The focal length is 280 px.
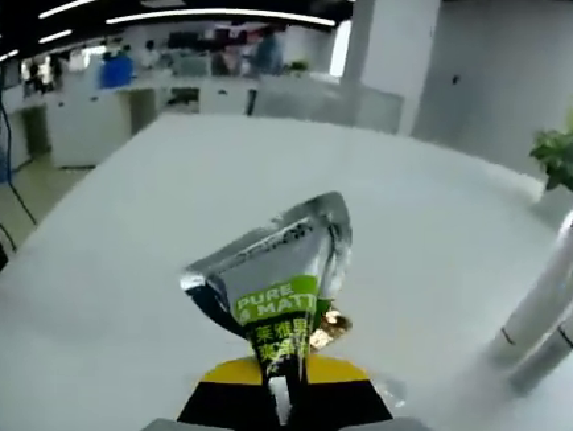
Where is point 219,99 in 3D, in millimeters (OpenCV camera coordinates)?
(-514, -920, 2038)

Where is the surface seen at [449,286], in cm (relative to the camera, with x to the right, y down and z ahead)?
(20.6, 8.5, 30.1)

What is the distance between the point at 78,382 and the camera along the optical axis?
0.470 ft

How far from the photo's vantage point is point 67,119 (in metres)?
1.828

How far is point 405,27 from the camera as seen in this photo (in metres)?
2.011

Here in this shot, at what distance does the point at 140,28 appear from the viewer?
3.710 m

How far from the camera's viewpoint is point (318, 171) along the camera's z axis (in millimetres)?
560

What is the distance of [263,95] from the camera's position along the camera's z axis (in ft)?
3.509

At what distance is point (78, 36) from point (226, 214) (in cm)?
569.8

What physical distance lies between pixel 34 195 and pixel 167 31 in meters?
3.874

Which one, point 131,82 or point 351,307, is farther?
point 131,82

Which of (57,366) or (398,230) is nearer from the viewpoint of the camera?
(57,366)

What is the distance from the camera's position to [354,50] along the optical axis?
7.823 feet

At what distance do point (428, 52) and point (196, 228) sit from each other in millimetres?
2863

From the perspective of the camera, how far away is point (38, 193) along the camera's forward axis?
5.503 feet

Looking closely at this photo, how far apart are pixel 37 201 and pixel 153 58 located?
366.0cm

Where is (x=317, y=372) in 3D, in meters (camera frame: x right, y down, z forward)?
(0.012, 0.056, 0.089)

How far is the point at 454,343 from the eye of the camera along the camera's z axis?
0.733 feet

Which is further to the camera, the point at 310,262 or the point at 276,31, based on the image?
the point at 276,31

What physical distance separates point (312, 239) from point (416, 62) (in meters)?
2.875

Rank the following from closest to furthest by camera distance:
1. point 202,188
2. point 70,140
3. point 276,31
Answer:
point 202,188 < point 70,140 < point 276,31

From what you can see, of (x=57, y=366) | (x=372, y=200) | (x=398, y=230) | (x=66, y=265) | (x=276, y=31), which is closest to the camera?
(x=57, y=366)

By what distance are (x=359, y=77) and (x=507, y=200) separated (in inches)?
82.65
